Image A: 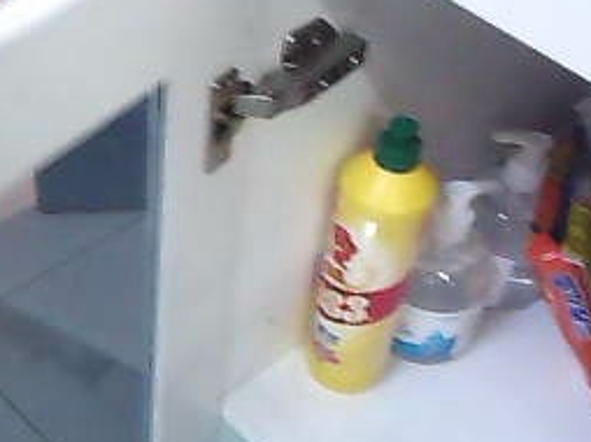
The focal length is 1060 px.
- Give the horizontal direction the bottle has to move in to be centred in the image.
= left
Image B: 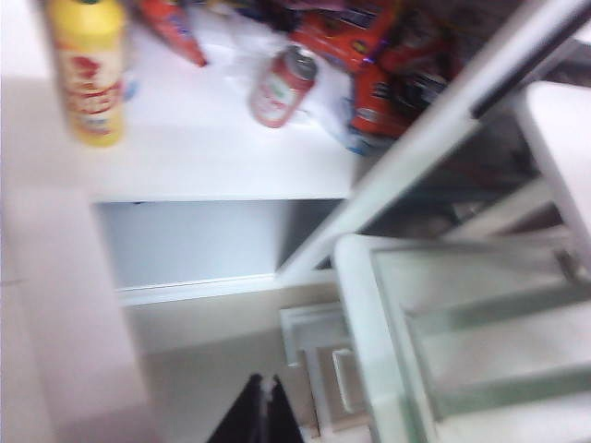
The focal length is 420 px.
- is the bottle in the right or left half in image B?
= left
